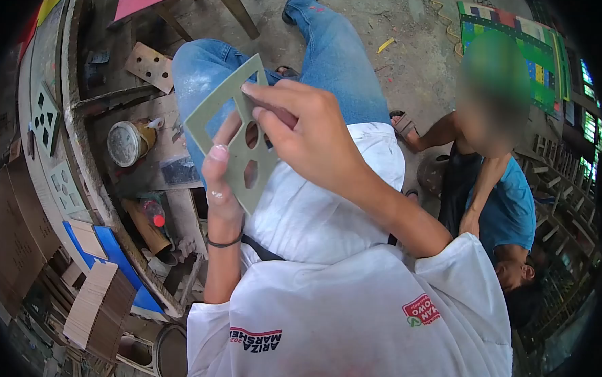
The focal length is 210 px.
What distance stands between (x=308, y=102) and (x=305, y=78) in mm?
238

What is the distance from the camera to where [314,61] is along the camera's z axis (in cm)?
33.6

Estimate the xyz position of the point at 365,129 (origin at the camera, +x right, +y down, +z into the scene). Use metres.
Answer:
(0.101, -0.092, 0.306)

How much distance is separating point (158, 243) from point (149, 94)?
49.8 cm

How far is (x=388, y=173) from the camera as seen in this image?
1.024ft

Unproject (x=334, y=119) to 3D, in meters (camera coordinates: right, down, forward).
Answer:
(0.026, -0.054, 0.155)

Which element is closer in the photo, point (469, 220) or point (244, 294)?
point (244, 294)

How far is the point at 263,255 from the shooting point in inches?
11.69

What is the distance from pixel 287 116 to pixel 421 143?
2.817 feet

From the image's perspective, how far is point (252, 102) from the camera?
0.19 metres

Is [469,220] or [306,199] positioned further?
[469,220]

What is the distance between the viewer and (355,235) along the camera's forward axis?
0.908 feet

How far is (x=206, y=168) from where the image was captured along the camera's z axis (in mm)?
148

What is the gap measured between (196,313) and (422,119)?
3.707ft

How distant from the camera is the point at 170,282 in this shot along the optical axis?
77.1 cm

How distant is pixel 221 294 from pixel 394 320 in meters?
0.24

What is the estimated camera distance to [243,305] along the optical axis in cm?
25.0

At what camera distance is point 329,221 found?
0.911 ft

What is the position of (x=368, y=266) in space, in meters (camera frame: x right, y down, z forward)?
(0.091, 0.102, 0.252)

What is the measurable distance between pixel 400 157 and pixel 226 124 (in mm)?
282
